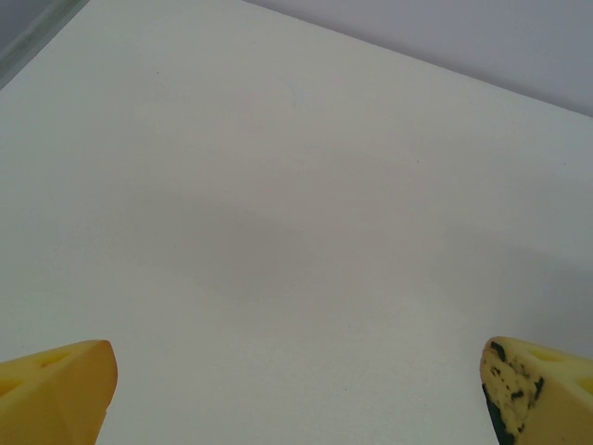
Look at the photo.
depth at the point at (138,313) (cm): 26.1
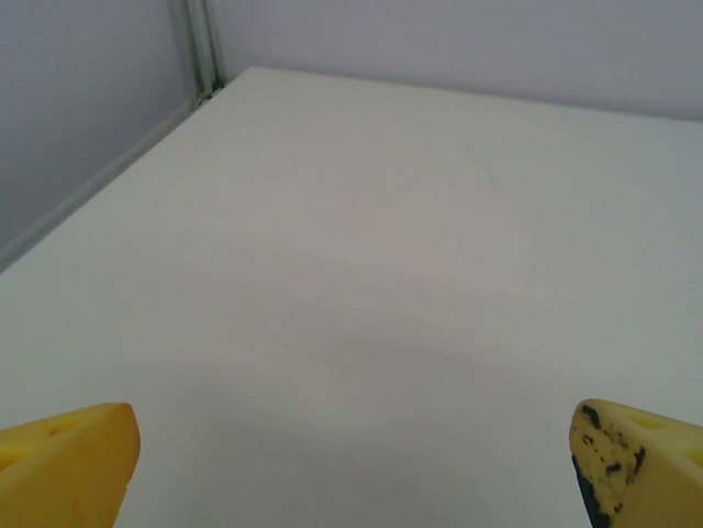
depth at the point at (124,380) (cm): 19.3
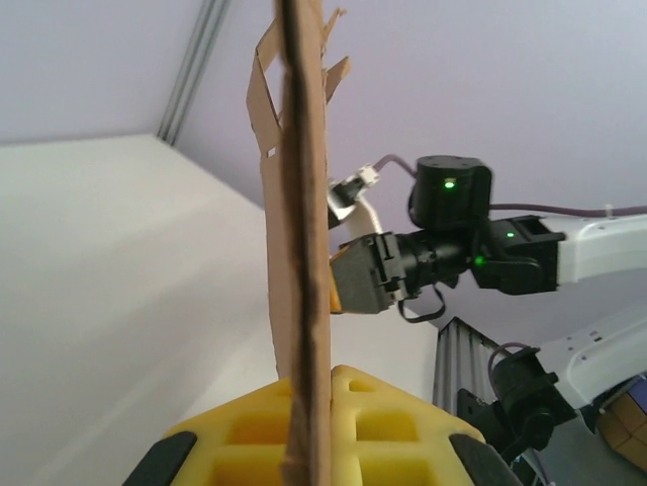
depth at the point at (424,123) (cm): 70.2
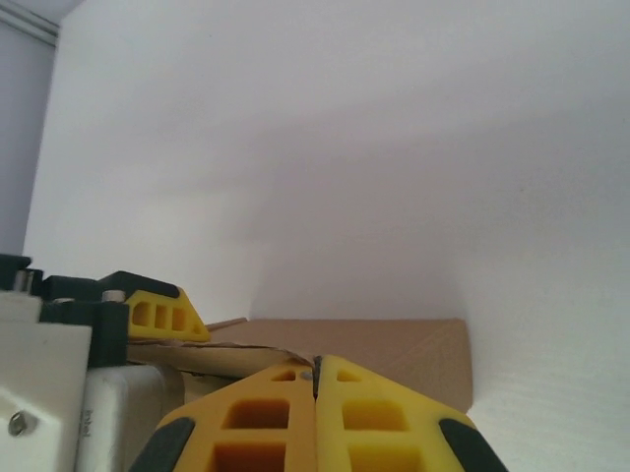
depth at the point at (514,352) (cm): 17.4
